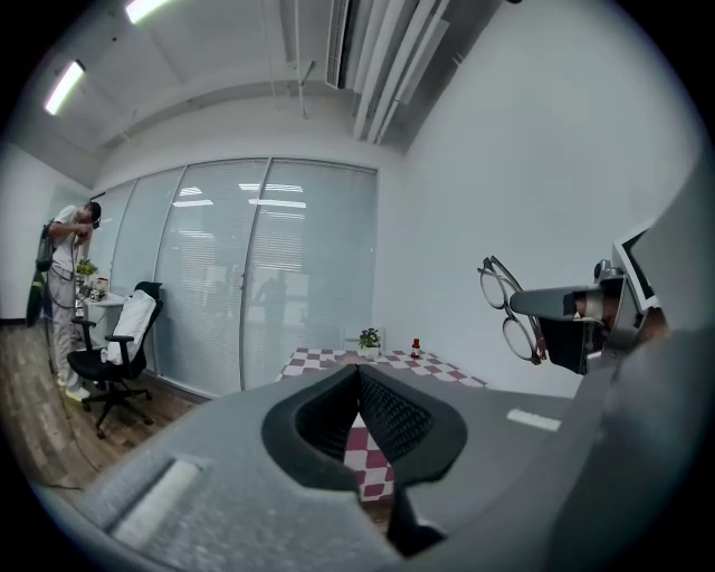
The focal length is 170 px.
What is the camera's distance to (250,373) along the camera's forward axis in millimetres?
1210

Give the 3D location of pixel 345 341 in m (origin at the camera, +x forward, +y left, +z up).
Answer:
(1.280, 0.091, -0.441)

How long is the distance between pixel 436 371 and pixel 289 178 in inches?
72.35

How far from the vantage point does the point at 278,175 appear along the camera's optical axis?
4.414 ft

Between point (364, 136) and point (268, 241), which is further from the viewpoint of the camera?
point (364, 136)

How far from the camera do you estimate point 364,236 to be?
1.45 m

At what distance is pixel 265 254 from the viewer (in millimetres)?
1293

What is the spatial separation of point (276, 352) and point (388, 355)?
935 mm

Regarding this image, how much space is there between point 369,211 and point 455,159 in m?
0.83

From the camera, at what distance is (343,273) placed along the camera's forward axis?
1394 mm

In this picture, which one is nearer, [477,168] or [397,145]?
[477,168]

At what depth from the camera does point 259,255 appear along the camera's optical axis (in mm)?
1285

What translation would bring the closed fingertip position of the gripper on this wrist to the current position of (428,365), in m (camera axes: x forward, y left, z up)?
(0.628, -0.336, -0.339)

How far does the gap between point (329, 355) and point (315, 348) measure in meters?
0.56

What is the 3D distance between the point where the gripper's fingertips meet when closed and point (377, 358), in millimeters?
797

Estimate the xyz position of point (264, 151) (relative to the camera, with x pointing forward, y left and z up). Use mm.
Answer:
(1300, 932, 1340)

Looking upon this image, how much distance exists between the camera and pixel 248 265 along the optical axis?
126.3 cm

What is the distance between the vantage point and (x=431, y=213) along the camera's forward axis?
108.0 cm

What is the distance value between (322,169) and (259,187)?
24.07 inches

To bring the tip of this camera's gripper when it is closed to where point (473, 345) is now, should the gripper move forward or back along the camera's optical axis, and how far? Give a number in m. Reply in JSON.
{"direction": "forward", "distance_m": 0.539}

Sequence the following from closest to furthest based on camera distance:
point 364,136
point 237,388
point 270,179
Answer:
point 237,388 → point 270,179 → point 364,136

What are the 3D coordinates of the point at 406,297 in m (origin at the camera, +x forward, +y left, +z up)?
(1.363, -0.402, -0.106)

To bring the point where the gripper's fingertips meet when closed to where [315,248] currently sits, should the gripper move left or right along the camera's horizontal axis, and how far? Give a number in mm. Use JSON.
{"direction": "left", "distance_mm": 356}

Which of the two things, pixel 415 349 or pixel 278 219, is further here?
pixel 278 219

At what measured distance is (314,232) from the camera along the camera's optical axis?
54.05 inches

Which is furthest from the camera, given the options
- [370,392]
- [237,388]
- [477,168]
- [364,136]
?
[364,136]

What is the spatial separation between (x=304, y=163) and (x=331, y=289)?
125.7 centimetres
